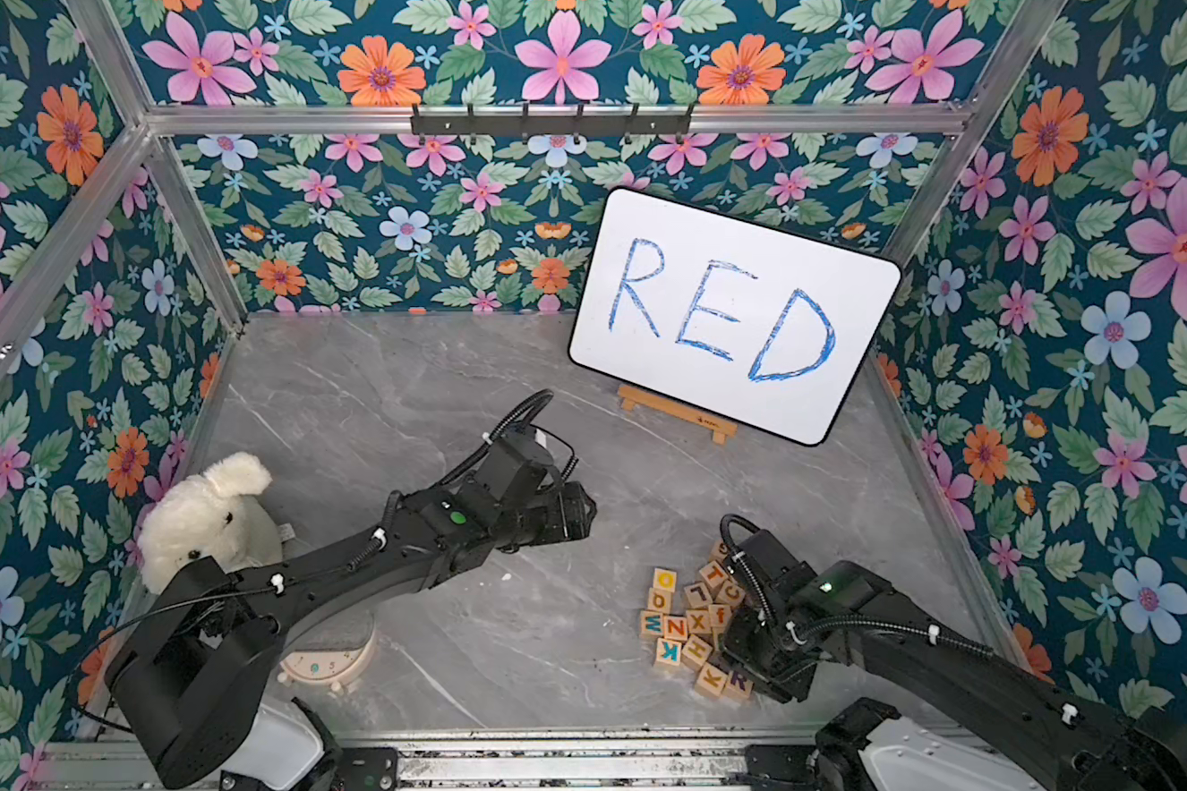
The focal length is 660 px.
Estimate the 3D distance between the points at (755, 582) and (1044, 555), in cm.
47.2
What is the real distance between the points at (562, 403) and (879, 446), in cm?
51.2
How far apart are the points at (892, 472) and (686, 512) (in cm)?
34.3
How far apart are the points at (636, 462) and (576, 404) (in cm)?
14.3
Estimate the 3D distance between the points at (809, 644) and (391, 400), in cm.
72.4
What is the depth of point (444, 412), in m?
1.090
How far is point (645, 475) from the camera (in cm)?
101.5
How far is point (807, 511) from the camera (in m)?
0.981
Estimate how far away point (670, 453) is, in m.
1.041
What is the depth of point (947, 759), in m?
0.572
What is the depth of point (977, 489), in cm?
98.0
